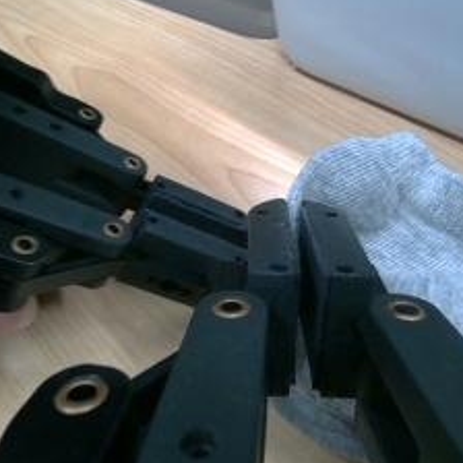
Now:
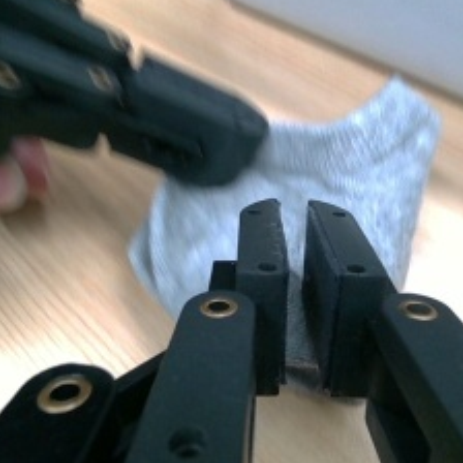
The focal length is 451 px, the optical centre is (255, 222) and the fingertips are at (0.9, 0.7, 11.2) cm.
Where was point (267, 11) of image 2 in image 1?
[337, 80]
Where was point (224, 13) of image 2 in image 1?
[291, 80]
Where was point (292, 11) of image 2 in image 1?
[365, 83]
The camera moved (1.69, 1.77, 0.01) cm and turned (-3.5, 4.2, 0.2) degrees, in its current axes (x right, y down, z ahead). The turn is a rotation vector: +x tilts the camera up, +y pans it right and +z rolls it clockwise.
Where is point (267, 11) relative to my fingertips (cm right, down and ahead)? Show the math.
Same point in image 1: (337, 80)
Lens distortion: small
Corrected for the turn = (337, 80) rotated by (3.5, -4.2, -0.2) degrees = (304, 51)
Parallax in y = 51 − 11 = 40 px
Pixels from centre = 51 − 222 = -171 px
Depth = (focal length × move down − pixels from centre × move ahead) / parallax = (451 × 1.77 − (-171) × 0.01) / 40 = (798.27 − (-1.71)) / 40 = 799.98 / 40 = 20.0 cm
Right of the camera = (x − centre x) × depth / focal length = (267 − 255) × 20.0 / 451 = 0.5 cm
Down from the camera = (y − centre y) × depth / focal length = (11 − 222) × 20.0 / 451 = -9.4 cm
Offset = (right, down, depth) − fingertips = (0.5, -9.4, 20.0) − (0.9, 0.7, 11.2) = (-0.4, -10.1, 8.8) cm
Between the fingers? no
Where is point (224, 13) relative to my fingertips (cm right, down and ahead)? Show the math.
Same point in image 1: (291, 80)
Lens distortion: small
Corrected for the turn = (291, 80) rotated by (3.5, -4.2, -0.2) degrees = (258, 50)
Parallax in y = 50 − 13 = 37 px
Pixels from centre = 50 − 222 = -172 px
Depth = (focal length × move down − pixels from centre × move ahead) / parallax = (451 × 1.77 − (-172) × 0.01) / 37 = (798.27 − (-1.72)) / 37 = 799.99 / 37 = 21.6 cm
Right of the camera = (x − centre x) × depth / focal length = (224 − 255) × 21.6 / 451 = -1.5 cm
Down from the camera = (y − centre y) × depth / focal length = (13 − 222) × 21.6 / 451 = -10.0 cm
Offset = (right, down, depth) − fingertips = (-1.5, -10.0, 21.6) − (0.9, 0.7, 11.2) = (-2.4, -10.7, 10.4) cm
Between the fingers? no
